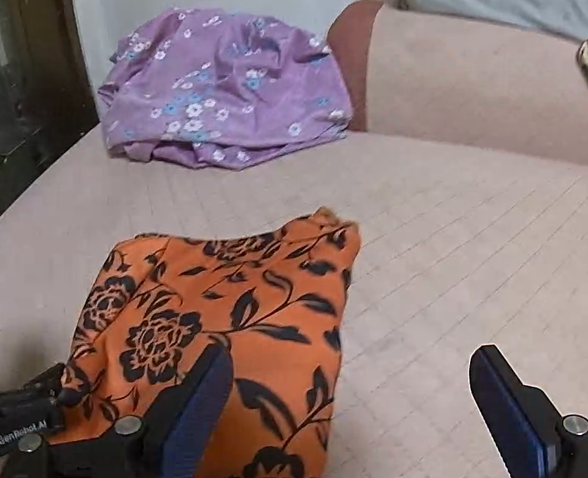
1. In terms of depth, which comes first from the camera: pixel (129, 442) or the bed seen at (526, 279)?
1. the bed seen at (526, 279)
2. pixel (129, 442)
2
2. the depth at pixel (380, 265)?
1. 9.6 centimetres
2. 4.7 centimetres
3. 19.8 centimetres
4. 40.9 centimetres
4
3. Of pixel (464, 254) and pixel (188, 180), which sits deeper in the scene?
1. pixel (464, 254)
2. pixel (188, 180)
2
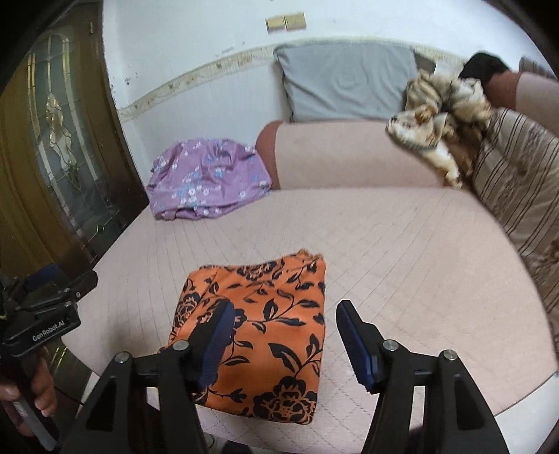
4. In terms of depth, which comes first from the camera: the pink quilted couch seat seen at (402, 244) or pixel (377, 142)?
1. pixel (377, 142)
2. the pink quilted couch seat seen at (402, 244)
2
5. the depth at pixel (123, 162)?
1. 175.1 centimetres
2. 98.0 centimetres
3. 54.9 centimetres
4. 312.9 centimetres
2
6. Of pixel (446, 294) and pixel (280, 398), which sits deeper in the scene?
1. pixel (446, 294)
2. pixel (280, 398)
1
